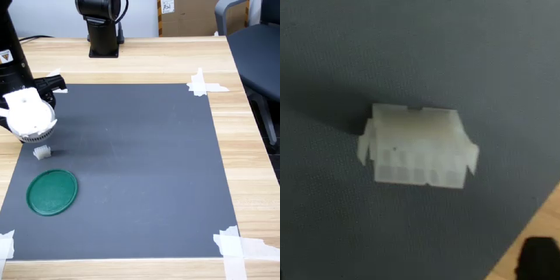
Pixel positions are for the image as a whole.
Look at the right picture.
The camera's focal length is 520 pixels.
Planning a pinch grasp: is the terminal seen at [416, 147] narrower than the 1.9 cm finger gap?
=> No
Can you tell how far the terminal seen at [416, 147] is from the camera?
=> 12.7 cm
